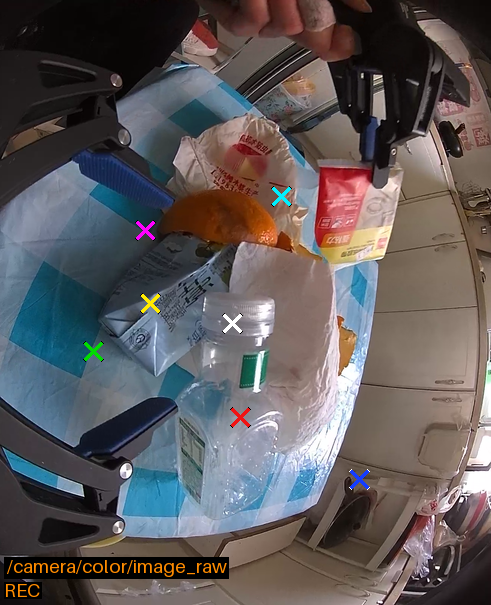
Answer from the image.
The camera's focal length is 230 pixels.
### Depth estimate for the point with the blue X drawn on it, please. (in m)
0.595

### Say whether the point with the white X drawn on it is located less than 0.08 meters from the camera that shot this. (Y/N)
N

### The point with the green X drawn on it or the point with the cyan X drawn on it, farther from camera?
point with the cyan X drawn on it

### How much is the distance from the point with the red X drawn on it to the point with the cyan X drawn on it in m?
0.195

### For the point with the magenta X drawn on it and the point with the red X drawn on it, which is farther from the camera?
point with the magenta X drawn on it

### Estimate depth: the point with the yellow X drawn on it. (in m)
0.116

